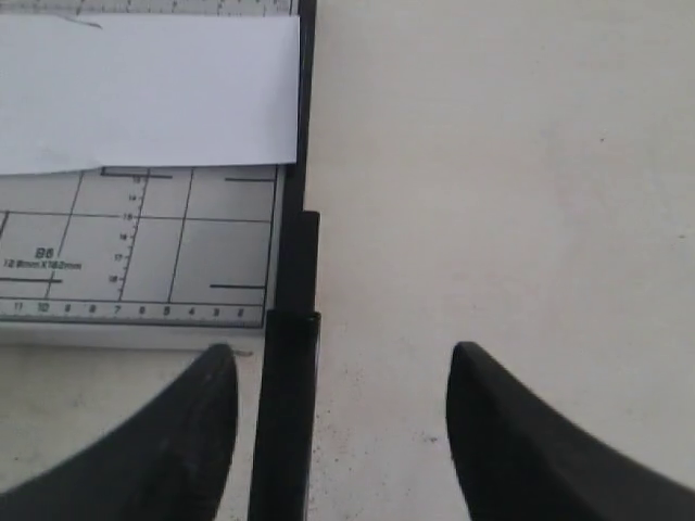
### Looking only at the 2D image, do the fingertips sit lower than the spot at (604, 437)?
no

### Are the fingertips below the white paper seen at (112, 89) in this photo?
yes

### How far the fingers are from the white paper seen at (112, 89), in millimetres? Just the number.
222

